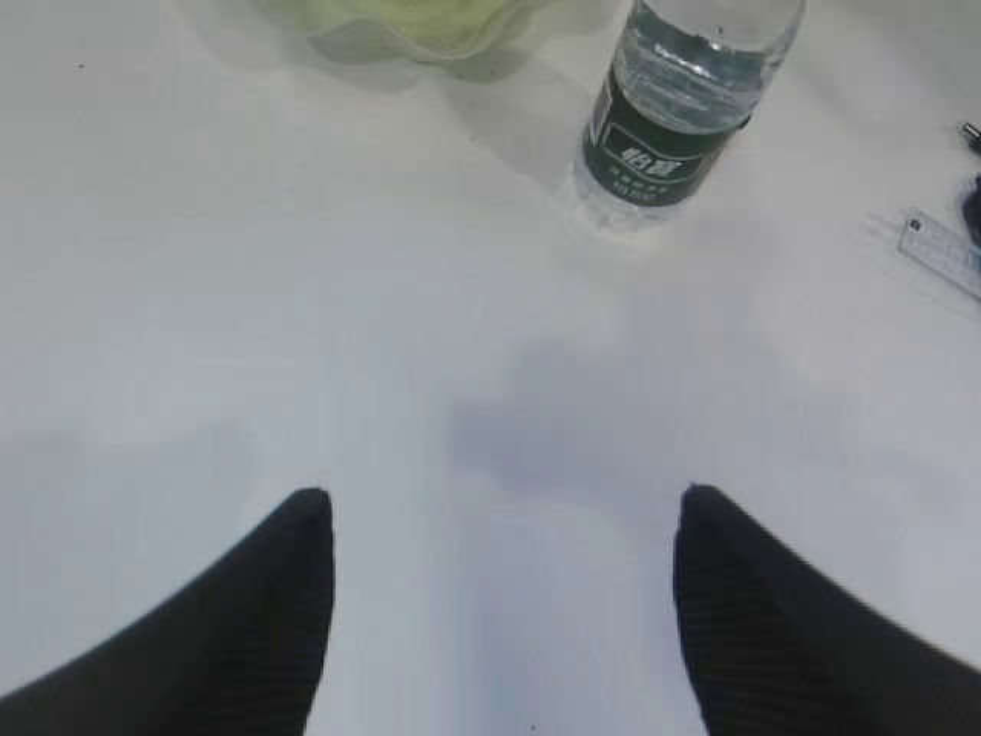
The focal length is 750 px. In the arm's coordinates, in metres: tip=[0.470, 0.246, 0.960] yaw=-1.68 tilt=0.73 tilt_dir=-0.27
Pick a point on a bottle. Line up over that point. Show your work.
Bottle: pixel (696, 62)
Where the gripper would land: (429, 586)
Offset right in the image ≈ 0.079 m
Offset up in the image ≈ 0.172 m
Image right, in the arm's axes = (cos(yaw), sin(yaw)) = (cos(-1.68), sin(-1.68)) = (-0.109, -0.994)
Image up, in the arm's axes = (-sin(yaw), cos(yaw)) = (0.994, -0.109)
Move = offset right × image right + offset up × image up = 0.079 × (-0.109, -0.994) + 0.172 × (0.994, -0.109) = (0.162, -0.097) m
Target = tip + move = (0.470, 0.246) + (0.162, -0.097) = (0.632, 0.149) m
Distance to move = √(0.162² + (-0.097)²) = 0.189 m
Lined up before the move (within 0.02 m)? 0.189 ≥ 0.02, so no
